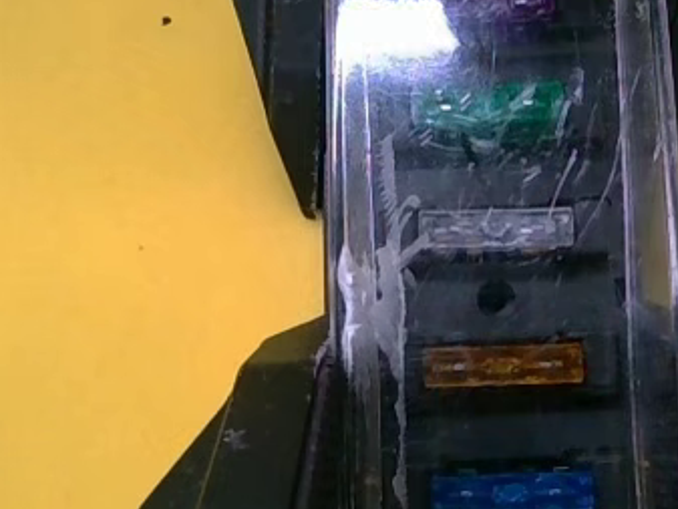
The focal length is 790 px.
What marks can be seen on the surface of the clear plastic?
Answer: It has whitish scratches and scuffs.
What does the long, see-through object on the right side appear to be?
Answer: It appears to be a clear plastic cover over a row of coloured pieces.
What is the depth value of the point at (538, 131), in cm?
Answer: 8.9
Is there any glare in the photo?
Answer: Yes, there is a bright white glare near the top of the clear plastic.
